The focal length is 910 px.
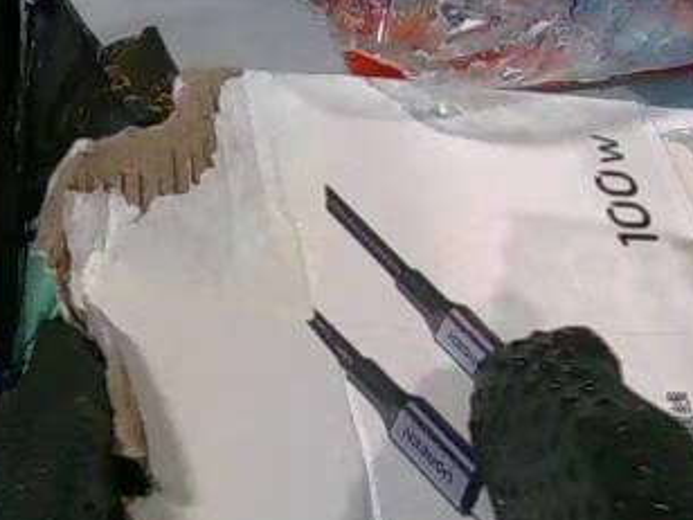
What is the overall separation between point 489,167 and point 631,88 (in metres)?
0.031

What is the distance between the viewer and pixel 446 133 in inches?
5.92

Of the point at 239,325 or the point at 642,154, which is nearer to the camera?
the point at 239,325

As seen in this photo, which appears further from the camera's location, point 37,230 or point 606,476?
point 37,230

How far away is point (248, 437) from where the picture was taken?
0.331ft

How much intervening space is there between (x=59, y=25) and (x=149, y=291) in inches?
2.44

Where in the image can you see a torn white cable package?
[435,280]

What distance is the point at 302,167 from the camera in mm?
135

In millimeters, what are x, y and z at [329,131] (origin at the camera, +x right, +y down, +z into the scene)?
(-3, -20, 144)

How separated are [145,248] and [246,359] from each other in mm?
18

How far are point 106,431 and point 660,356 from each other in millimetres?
76

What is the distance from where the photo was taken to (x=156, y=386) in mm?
97

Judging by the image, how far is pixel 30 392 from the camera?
0.079 m

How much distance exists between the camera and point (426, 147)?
14.8 cm

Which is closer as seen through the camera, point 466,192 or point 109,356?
point 109,356

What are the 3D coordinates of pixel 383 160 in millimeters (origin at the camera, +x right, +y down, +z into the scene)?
(5, -15, 143)

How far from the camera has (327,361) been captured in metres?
0.112

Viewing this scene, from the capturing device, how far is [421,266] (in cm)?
12.8
